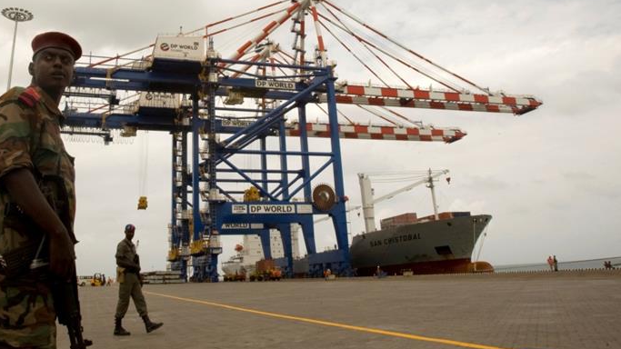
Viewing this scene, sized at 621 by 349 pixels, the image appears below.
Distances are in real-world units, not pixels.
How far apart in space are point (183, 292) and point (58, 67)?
19183mm

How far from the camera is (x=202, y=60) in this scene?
102ft

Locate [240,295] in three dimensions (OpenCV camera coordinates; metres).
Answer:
(-2.32, 4.03, 14.90)

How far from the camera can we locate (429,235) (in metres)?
27.9

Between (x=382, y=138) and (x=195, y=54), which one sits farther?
(x=382, y=138)

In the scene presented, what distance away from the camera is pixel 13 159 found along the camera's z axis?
1.81 meters

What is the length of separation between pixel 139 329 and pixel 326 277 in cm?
2320

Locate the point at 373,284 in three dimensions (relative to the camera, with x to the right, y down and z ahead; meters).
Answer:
(2.50, 4.38, 18.16)

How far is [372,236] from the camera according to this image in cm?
3289

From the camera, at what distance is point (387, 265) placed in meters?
31.9

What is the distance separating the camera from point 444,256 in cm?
2807

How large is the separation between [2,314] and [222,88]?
34.4 m

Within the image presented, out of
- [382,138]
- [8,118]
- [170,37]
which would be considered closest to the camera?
[8,118]

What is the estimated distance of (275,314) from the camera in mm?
8363

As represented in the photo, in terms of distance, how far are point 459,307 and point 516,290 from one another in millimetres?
3888

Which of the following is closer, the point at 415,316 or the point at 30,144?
the point at 30,144

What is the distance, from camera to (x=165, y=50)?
30.4 metres

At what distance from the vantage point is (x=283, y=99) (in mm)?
36609

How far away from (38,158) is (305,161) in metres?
37.2

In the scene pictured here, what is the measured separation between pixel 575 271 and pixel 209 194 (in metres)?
22.6

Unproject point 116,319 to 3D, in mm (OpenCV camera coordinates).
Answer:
(-2872, 2150, 6595)

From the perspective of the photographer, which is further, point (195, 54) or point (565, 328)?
point (195, 54)

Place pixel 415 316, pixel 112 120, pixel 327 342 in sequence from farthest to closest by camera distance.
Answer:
pixel 112 120 > pixel 415 316 > pixel 327 342
